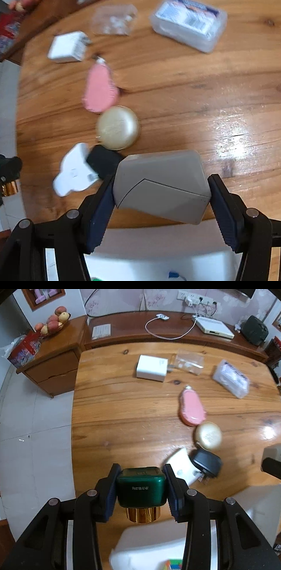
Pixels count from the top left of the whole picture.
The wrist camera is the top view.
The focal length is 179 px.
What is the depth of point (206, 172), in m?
0.196
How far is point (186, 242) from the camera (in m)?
0.189
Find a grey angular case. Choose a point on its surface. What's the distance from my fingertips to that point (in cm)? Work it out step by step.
Where the fingertips would meet: at (164, 180), depth ≈ 12.9 cm
Grey angular case: at (162, 186), depth ≈ 9.8 cm
Forward = object depth - fingertip depth = 9.8 - 12.9 = -3.1 cm
Right of the fingertips ≈ -0.2 cm
Down from the fingertips ≈ -0.5 cm
Distance = √(forward² + right² + down²) = √((-3.1)² + (-0.2)² + (-0.5)²) = 3.1 cm
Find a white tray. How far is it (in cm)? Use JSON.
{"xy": [218, 263], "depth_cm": 17.8}
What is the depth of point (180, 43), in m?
0.217
